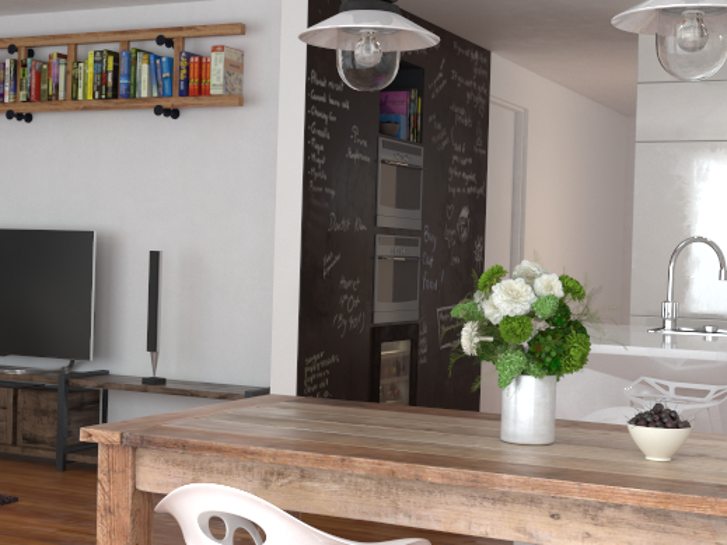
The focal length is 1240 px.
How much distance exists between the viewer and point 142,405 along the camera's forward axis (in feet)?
22.1

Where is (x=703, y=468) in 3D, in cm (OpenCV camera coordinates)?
(74, 43, 273)

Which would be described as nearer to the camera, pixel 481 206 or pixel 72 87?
pixel 72 87

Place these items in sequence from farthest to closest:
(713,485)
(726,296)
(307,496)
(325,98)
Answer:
1. (726,296)
2. (325,98)
3. (307,496)
4. (713,485)

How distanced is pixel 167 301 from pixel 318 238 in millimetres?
1219

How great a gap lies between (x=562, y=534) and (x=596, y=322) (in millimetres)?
666

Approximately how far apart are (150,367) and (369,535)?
198 centimetres

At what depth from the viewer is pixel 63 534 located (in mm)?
5080

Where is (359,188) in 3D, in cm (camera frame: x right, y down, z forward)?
(-2, -42, 624)

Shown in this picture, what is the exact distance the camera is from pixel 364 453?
2.79 m

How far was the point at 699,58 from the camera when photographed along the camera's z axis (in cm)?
282

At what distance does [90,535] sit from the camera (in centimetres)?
507

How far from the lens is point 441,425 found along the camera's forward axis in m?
3.30

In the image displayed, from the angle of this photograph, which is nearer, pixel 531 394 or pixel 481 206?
pixel 531 394

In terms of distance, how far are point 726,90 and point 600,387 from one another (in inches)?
91.4

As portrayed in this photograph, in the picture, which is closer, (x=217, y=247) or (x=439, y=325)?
(x=217, y=247)

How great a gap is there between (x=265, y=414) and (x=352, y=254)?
111 inches

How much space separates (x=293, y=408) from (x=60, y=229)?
149 inches

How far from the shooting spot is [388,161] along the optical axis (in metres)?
6.44

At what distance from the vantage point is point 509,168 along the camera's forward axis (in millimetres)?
8600

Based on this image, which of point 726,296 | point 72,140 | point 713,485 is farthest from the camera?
point 72,140

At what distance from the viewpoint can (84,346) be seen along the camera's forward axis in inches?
263

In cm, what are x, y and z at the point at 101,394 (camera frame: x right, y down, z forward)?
(-145, 67, 686)
